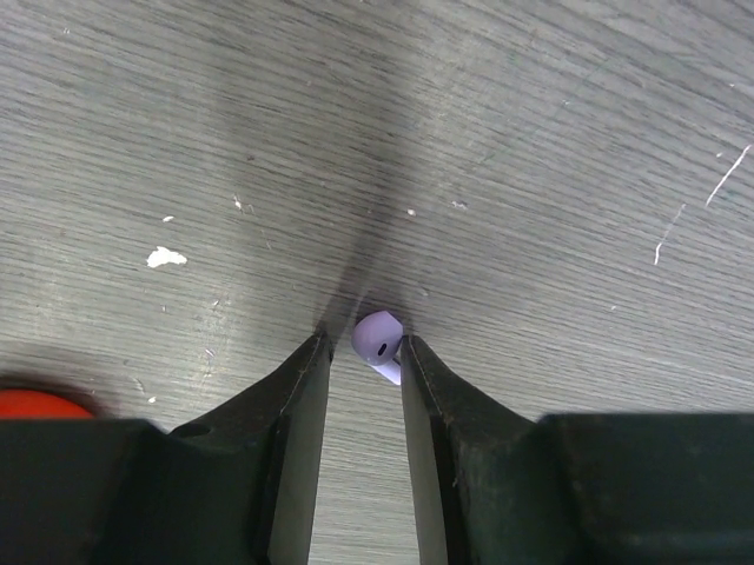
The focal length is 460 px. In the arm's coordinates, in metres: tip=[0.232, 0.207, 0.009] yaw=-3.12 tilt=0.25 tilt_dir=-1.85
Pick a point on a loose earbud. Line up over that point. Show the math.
Loose earbud: pixel (378, 339)
Spot straight below the gripper: (363, 343)
Offset right in the picture ≈ 0.004 m
Offset up in the picture ≈ 0.005 m
Picture right, in the arm's axes = (cos(yaw), sin(yaw)) = (cos(-3.12), sin(-3.12)) = (-1.000, -0.022)
Picture up, in the arm's axes = (-sin(yaw), cos(yaw)) = (0.022, -1.000)
Move = offset right × picture right + offset up × picture up = 0.004 × (-1.000, -0.022) + 0.005 × (0.022, -1.000) = (-0.004, -0.005) m
New position = tip + move = (0.232, 0.207) + (-0.004, -0.005) = (0.228, 0.202) m
Length of the move = √((-0.004)² + (-0.005)²) = 0.006 m
Already lined up (within 0.02 m)? 0.006 < 0.02, so yes
